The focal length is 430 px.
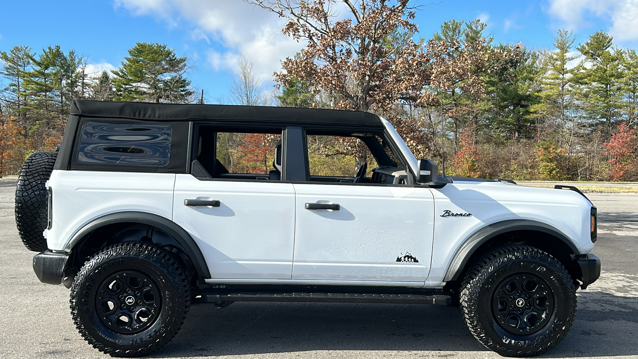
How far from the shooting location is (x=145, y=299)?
133 inches

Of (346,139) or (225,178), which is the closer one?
(225,178)

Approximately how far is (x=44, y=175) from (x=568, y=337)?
4852mm

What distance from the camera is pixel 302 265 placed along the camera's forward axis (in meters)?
3.40

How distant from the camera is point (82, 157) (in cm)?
343

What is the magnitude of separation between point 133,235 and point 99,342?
85 cm

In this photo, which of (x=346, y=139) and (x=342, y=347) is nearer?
(x=342, y=347)

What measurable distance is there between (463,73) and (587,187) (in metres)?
18.8

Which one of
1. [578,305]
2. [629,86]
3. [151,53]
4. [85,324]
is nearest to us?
[85,324]

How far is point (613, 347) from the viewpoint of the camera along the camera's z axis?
3600 mm

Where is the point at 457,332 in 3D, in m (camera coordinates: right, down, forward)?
(1.29, 1.43, 3.99)

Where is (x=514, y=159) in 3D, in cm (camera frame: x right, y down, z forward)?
(1445, -147, 3168)

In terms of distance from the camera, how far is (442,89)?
9.29 metres

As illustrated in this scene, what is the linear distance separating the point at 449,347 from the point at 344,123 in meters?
2.10

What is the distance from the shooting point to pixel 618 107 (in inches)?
1510

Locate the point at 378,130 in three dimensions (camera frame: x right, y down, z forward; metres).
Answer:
(0.51, -0.43, 3.69)

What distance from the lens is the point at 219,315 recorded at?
440 cm

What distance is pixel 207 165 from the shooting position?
4.26m

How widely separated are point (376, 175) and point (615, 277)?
425 cm

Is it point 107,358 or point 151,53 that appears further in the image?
point 151,53

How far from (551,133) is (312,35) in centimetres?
3324

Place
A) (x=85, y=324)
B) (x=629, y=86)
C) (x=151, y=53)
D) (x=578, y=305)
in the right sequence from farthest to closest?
1. (x=151, y=53)
2. (x=629, y=86)
3. (x=578, y=305)
4. (x=85, y=324)

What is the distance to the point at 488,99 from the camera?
3997 cm
